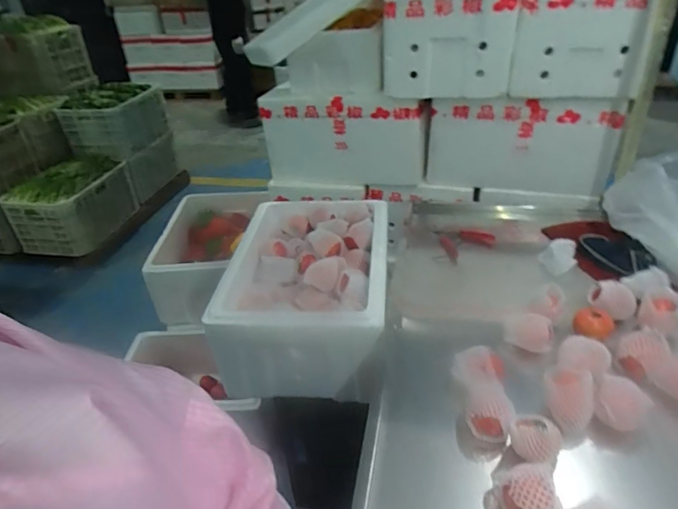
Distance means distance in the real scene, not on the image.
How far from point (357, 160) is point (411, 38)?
1.275ft

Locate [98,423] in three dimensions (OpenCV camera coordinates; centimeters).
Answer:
(-9.9, 7.0, 19.2)

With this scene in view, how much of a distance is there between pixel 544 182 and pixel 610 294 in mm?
588

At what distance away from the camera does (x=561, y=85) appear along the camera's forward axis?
47.96 inches

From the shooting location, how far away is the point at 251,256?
1.157 meters

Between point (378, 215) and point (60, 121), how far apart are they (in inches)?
74.60

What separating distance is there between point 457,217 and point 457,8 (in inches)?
20.88

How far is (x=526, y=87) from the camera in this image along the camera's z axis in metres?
1.240

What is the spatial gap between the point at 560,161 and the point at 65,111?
217.3 cm

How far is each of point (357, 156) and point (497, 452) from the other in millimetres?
978

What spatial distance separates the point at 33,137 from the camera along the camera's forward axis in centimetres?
214.5

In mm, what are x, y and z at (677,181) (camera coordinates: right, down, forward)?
(816, -175, 1131)

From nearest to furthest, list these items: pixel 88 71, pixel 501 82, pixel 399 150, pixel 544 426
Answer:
pixel 544 426 → pixel 501 82 → pixel 399 150 → pixel 88 71

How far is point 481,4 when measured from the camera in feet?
3.764

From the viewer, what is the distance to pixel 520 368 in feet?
2.742

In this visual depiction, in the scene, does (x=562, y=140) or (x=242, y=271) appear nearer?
(x=242, y=271)

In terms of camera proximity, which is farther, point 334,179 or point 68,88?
point 68,88

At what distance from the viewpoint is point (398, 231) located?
1.550 metres

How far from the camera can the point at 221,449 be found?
32.4 cm

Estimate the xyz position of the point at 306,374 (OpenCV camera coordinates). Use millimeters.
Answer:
(-62, 231, 899)

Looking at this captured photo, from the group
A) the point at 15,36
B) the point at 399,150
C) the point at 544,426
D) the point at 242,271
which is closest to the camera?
the point at 544,426

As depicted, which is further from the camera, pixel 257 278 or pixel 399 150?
pixel 399 150

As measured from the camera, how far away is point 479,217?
1.294 m
